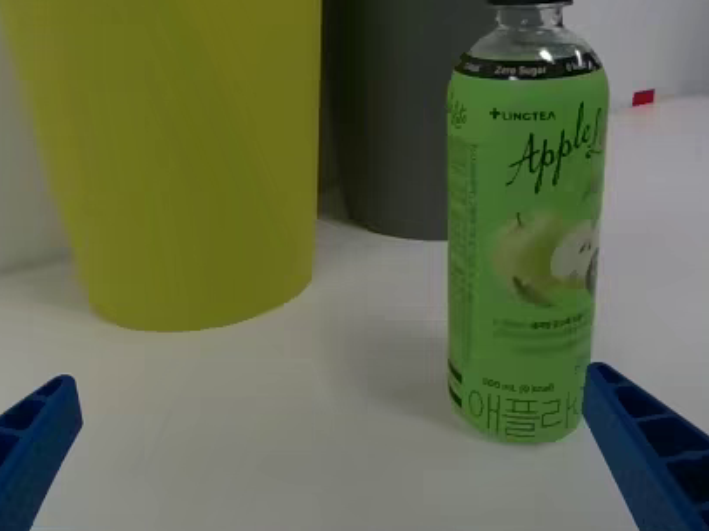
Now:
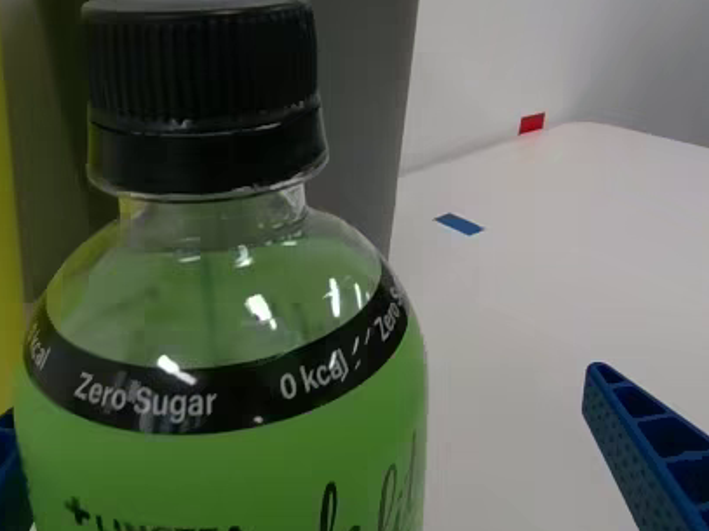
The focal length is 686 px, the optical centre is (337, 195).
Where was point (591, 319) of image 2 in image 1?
[691, 211]
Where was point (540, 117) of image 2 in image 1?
[651, 92]
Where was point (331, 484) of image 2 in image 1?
[582, 103]
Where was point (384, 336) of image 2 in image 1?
[595, 64]
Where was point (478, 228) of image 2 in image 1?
hidden
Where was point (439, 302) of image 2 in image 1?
hidden
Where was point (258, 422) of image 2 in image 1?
[555, 78]
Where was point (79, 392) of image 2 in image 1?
[492, 74]
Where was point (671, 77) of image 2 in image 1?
out of view
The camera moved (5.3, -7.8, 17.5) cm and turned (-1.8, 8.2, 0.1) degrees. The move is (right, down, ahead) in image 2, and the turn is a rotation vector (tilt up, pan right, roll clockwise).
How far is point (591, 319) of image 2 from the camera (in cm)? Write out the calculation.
Match in image 1: (691, 211)
Lens distortion: small
Corrected for the turn = (691, 211) rotated by (1.8, -8.2, -0.1) degrees = (574, 189)
Disparity in y = 189 − 319 = -130 px
Pixels from centre = 189 − 195 = -6 px
Depth = (focal length × move down − pixels from centre × move ahead) ÷ disparity = (686 × (-7.8) − (-6) × 17.5) ÷ (-130) = (-5350.8 − (-105)) ÷ (-130) = -5245.8 ÷ (-130) = 40.4 cm
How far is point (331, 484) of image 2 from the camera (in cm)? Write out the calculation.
Match in image 1: (582, 103)
Lens distortion: small
Corrected for the turn = (582, 103) rotated by (1.8, -8.2, -0.1) degrees = (477, 85)
Disparity in y = 85 − 484 = -399 px
Pixels from centre = 85 − 195 = -110 px
Depth = (focal length × move down − pixels from centre × move ahead) ÷ disparity = (686 × (-7.8) − (-110) × 17.5) ÷ (-399) = (-5350.8 − (-1925)) ÷ (-399) = -3425.8 ÷ (-399) = 8.6 cm
